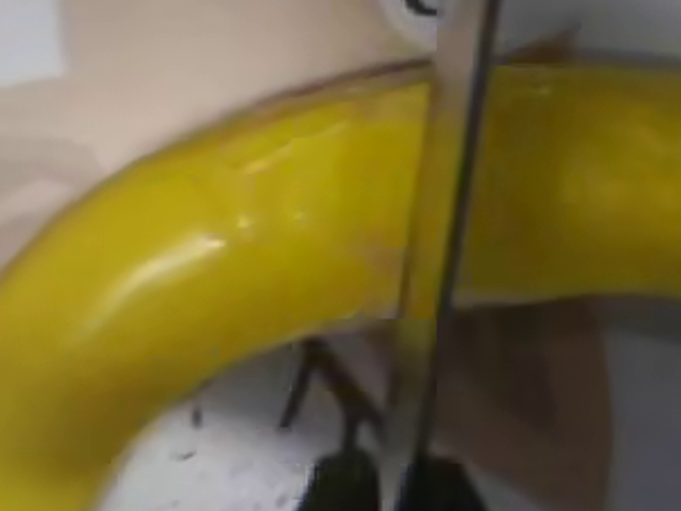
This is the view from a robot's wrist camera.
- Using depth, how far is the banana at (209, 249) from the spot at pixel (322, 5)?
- 5.1 cm
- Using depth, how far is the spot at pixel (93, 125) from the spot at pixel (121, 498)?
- 6.7 cm
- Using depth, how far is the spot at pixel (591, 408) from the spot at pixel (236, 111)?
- 8.1 cm
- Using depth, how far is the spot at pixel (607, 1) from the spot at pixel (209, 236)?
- 7.8 cm
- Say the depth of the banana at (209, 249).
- 16.3 cm
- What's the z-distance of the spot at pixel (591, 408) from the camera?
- 19.5 cm
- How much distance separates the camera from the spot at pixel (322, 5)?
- 18.7 cm
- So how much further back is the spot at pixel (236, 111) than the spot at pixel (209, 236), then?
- 2.8 cm
